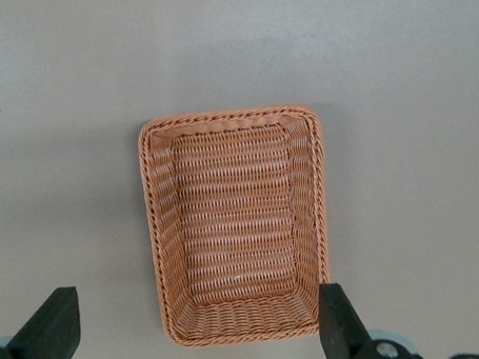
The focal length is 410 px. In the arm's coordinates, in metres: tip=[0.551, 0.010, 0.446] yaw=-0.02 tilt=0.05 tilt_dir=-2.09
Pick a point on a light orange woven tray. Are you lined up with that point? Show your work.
Light orange woven tray: pixel (232, 179)
Where the gripper would land: (223, 137)
Error right in the picture ≈ 0.011 m
Error up in the picture ≈ -0.064 m
Picture right, in the arm's axes = (cos(yaw), sin(yaw)) = (cos(-0.02), sin(-0.02)) = (1.000, -0.020)
Picture up, in the arm's axes = (-sin(yaw), cos(yaw)) = (0.020, 1.000)
Move = error right * picture right + error up * picture up = 0.011 * (1.000, -0.020) + (-0.064) * (0.020, 1.000) = (0.010, -0.064) m
Goal = tip + move = (0.551, 0.010) + (0.010, -0.064) = (0.561, -0.054) m
Distance to move = sqrt(0.010^2 + (-0.064)^2) = 0.065 m
Lined up (within 0.02 m)? 0.065 >= 0.02, so no
